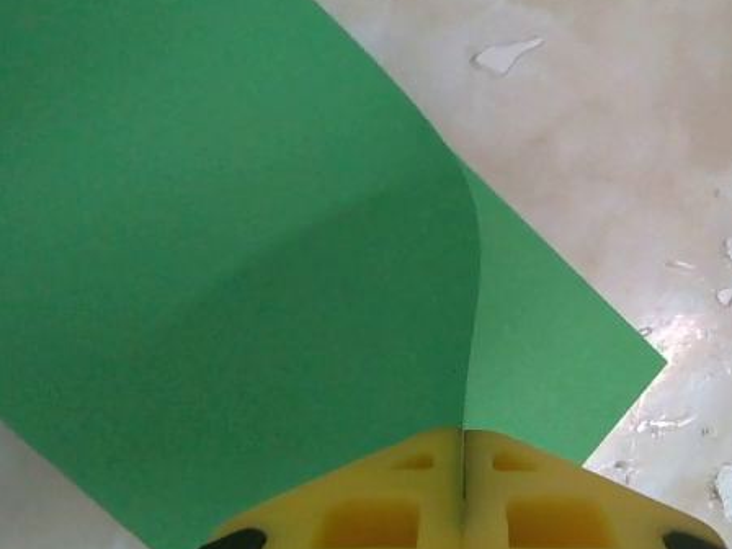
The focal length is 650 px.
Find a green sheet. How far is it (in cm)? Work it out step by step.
Location: (231, 276)
Edges: (3, 419), (359, 50)
Apparent span = √((359 − 3)² + (419 − 50)²) = 513 px
Real span ≈ 10.0 cm
Distance = focal length × real span / apparent span = 650 × 10.0 / 513 = 12.7 cm
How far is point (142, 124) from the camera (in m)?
0.127
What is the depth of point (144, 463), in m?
0.125
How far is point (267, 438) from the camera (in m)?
0.129
